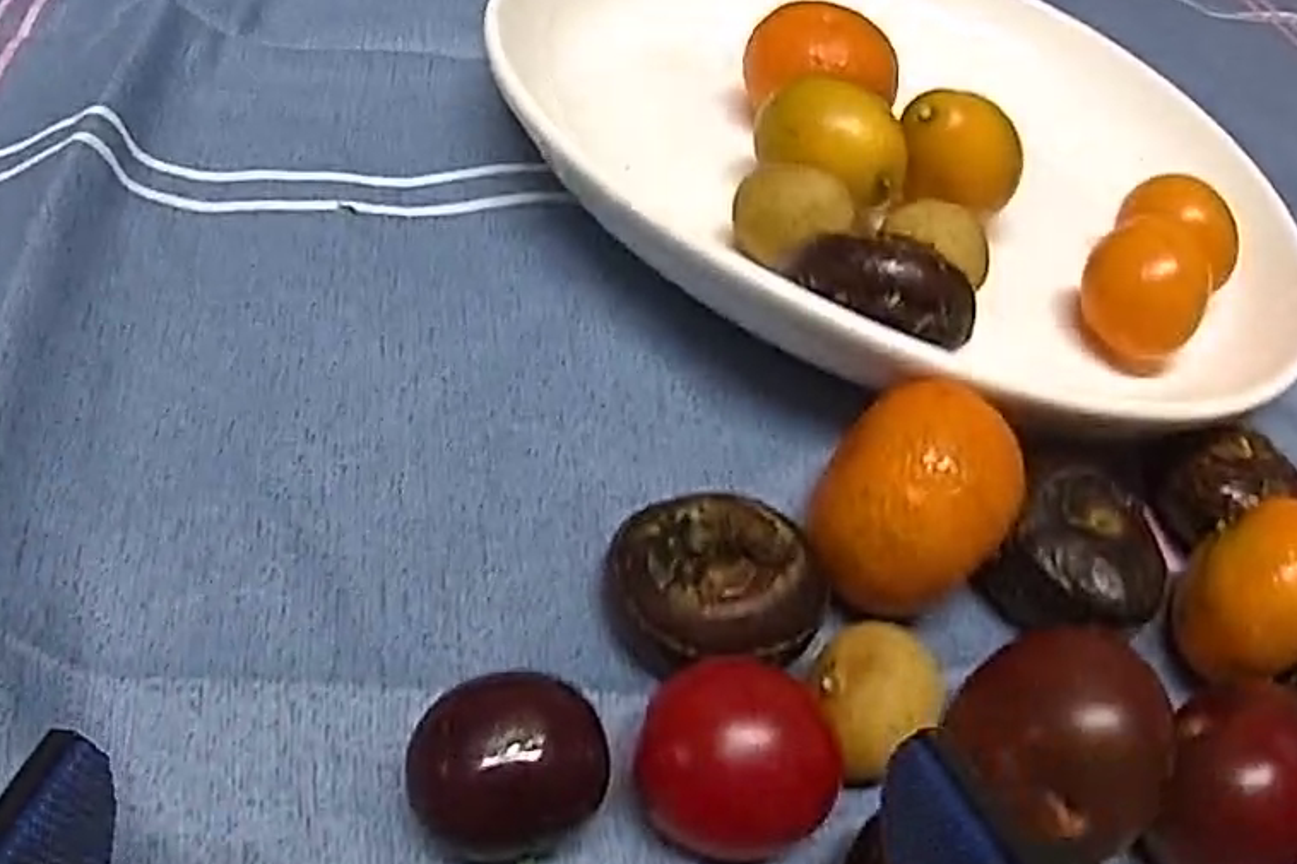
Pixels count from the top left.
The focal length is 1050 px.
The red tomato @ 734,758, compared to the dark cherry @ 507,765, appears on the right side in the image.
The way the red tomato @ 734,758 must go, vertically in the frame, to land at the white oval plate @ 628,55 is up.
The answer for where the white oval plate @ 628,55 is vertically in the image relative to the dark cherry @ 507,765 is up.
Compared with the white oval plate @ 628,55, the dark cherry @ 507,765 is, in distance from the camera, closer.
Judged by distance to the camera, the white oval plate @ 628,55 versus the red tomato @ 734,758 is farther.
